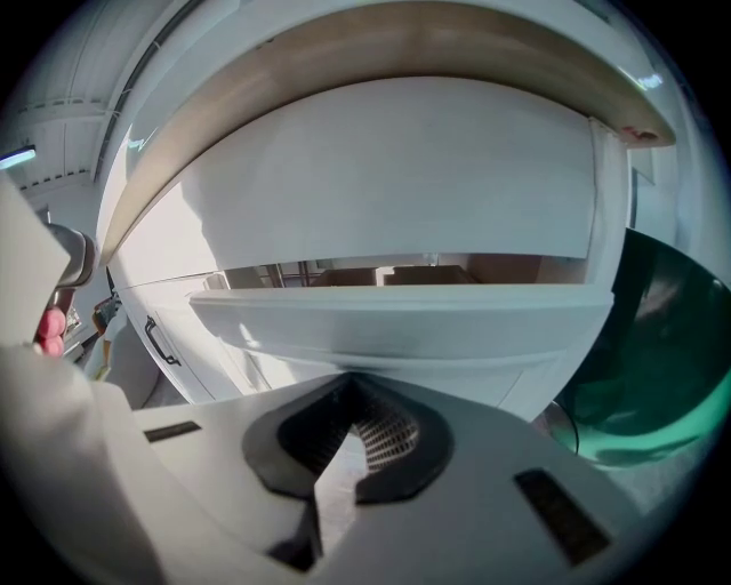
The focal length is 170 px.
- From where this photo was taken, how far away is the spot at (454, 205)? Roughly is fine.
- 7 cm
- nearer the camera? the spot at (308, 303) or the spot at (480, 183)
- the spot at (480, 183)
- Depth reading at the spot at (330, 213)? Roughly is fine.
- 8 cm
- what depth is the white drawer at (400, 315) at
Roughly is fine.
- 8 cm
- Work out how far the spot at (422, 175) is from the camera's viewpoint. Roughly is fine.
- 7 cm
- What is the distance between the white drawer at (400, 315) and the spot at (454, 205), measured point to point? Roughly is fine.
- 6 cm
